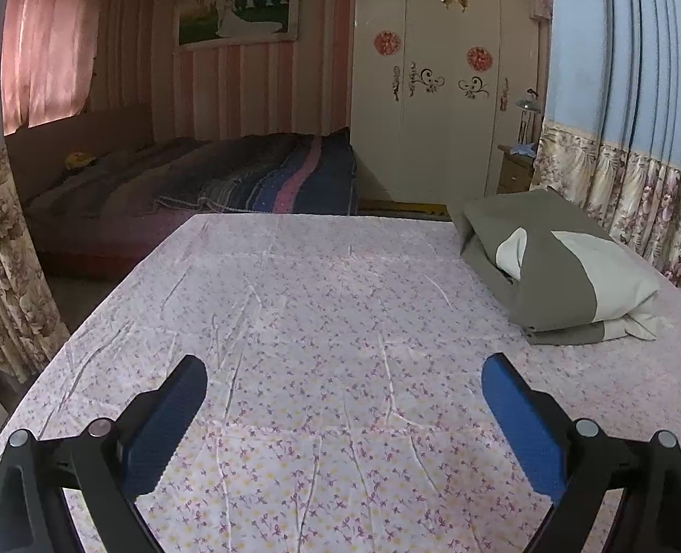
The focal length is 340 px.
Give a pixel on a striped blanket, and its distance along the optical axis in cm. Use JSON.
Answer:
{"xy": [255, 177], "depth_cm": 163.9}

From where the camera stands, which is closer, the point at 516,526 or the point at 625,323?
the point at 516,526

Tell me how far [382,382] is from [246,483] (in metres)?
0.154

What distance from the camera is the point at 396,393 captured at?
29.3cm

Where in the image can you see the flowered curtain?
(668, 220)

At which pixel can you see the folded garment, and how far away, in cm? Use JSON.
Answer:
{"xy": [554, 269], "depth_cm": 34.7}

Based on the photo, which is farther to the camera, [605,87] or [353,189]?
[353,189]

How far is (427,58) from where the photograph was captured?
2200 millimetres

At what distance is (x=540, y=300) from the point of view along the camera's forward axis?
323mm

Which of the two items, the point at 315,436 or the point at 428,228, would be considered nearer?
the point at 315,436

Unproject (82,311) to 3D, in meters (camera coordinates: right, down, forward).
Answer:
(-1.388, 0.203, 1.414)

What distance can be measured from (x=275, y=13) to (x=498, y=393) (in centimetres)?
354.7

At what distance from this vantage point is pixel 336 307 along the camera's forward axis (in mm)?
405

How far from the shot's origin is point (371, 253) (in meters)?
0.537

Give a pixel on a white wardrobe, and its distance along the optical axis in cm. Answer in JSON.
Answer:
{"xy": [445, 95], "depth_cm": 234.7}

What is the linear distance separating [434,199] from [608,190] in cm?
225.6

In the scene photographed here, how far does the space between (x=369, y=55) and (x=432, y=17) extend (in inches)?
24.85

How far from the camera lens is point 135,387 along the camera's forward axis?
0.272 m

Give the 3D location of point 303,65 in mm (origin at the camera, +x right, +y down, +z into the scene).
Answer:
(-358, -2018, 2751)

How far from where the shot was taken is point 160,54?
8.551ft

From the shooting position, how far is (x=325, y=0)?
2384 millimetres
